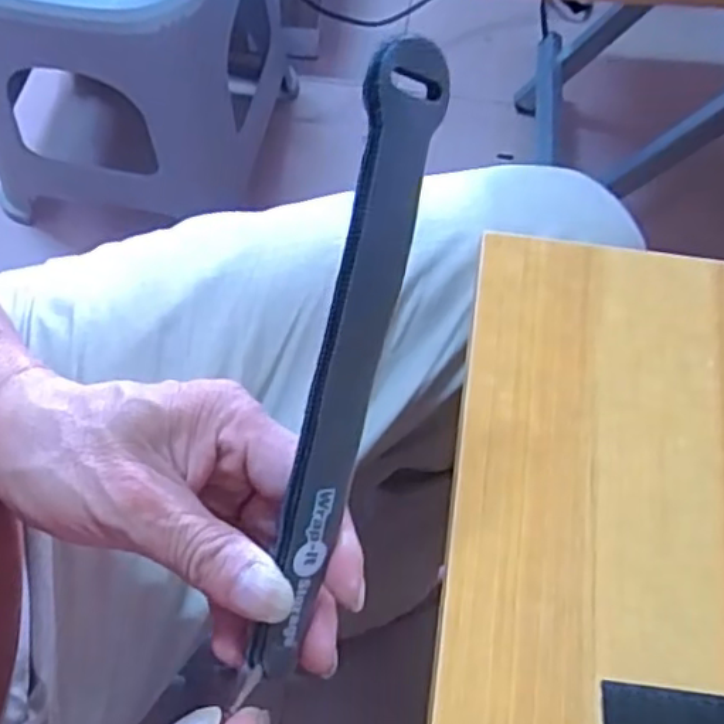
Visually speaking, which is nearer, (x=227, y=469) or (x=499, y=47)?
(x=227, y=469)

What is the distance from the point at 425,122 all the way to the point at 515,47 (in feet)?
3.355

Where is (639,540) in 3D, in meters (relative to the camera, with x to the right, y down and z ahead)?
(0.100, 0.066, 0.301)

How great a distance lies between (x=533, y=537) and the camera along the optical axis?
11.81 inches

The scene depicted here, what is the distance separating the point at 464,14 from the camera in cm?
117.0

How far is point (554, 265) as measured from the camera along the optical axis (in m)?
0.357

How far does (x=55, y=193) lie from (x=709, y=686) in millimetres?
869

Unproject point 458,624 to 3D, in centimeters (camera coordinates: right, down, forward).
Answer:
(3.3, 9.2, 28.3)

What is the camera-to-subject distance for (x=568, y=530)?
30.2cm

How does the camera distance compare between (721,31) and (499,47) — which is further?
(499,47)

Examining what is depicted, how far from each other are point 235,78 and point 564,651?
3.121 ft

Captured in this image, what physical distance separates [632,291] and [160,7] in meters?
0.555

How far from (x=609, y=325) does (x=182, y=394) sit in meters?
0.180

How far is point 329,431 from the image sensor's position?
0.817ft

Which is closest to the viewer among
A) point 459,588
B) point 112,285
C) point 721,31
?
point 459,588

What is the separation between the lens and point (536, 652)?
28.0cm

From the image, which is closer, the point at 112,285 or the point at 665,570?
the point at 665,570

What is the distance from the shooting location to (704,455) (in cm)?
31.9

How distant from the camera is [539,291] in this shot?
0.350 meters

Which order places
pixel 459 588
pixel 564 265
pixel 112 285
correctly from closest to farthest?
1. pixel 459 588
2. pixel 564 265
3. pixel 112 285

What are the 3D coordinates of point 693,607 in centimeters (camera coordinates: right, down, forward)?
(11.6, 8.7, 29.1)

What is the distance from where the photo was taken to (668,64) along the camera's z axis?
3.599 feet

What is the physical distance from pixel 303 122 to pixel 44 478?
0.889 m
